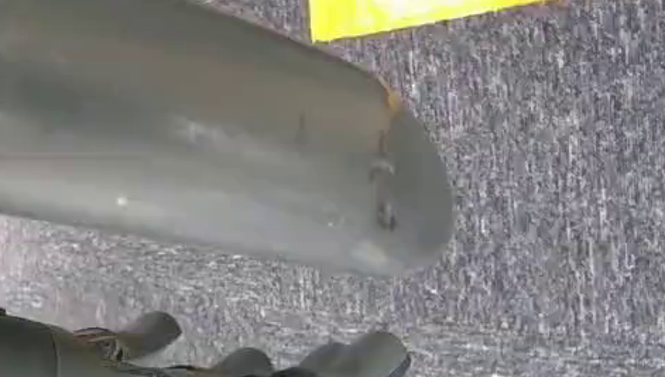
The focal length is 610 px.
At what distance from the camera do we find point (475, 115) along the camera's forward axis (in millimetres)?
643

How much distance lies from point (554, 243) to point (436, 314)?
5.68 inches

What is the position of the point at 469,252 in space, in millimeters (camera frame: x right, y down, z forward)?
(139, 66, 658)

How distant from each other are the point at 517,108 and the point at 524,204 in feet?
0.307

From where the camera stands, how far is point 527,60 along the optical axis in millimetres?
613

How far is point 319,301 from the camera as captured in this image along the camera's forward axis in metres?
0.755

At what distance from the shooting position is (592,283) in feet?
1.978

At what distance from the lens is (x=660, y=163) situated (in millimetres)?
568

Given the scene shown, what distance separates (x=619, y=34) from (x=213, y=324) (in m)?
0.592

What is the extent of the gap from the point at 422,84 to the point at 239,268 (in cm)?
34.4

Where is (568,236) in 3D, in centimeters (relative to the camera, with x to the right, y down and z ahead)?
(21.8, 4.6, 60.9)

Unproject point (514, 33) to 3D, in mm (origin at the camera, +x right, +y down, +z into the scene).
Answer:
(171, -148, 616)

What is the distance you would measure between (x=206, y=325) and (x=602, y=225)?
1.708 ft

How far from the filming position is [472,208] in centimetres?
65.2

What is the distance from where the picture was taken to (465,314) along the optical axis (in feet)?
2.188

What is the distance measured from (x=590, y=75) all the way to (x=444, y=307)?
10.64 inches

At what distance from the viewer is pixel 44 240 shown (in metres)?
1.026

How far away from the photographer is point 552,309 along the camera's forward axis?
623 mm
